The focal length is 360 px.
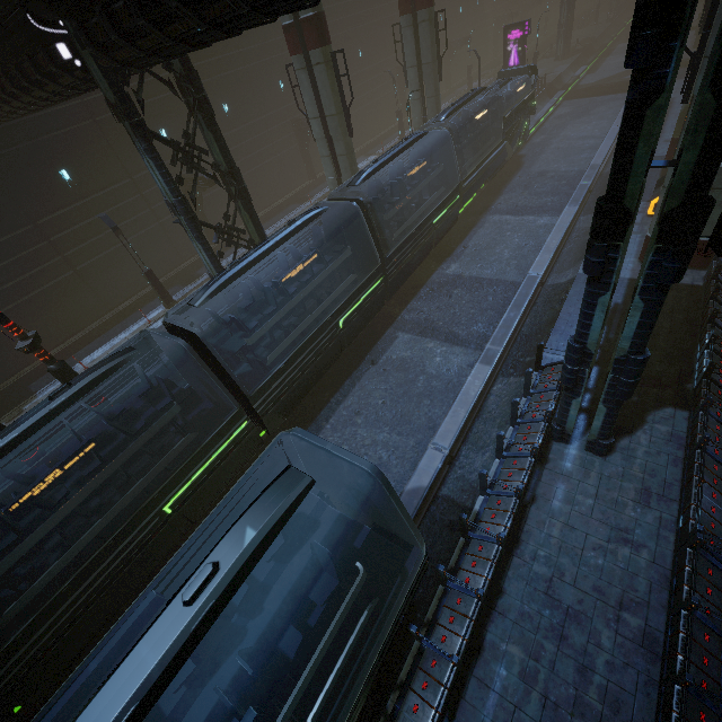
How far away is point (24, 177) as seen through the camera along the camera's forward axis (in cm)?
1877

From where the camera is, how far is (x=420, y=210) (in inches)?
682

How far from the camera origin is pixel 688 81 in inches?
426

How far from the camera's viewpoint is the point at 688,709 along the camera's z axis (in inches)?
227

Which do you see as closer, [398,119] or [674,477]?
[674,477]

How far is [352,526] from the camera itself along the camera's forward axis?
6441 millimetres

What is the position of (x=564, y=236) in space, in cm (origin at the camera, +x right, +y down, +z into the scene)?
(1064, -651, 1886)

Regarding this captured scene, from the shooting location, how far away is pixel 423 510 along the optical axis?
1051cm

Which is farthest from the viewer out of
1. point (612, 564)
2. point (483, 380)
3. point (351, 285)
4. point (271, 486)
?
point (351, 285)

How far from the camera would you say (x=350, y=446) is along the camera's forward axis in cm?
1295

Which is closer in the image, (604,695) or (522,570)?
(604,695)

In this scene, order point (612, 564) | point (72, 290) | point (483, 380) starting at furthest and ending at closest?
point (72, 290)
point (483, 380)
point (612, 564)

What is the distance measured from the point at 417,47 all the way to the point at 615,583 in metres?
28.9

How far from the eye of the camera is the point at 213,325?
488 inches

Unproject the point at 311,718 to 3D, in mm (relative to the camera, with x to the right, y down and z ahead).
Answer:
(-714, 5196, 5254)

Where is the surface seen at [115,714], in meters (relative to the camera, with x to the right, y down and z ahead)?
(-2.49, 3.60, 3.67)

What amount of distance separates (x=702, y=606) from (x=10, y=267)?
95.1 ft

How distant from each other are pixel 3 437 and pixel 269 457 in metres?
7.38

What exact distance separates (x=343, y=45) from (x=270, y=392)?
37163 millimetres

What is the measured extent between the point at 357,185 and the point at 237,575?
14079 millimetres

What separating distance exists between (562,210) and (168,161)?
25.1 m

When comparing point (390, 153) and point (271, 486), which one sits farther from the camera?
point (390, 153)

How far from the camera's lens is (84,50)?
9.48 metres
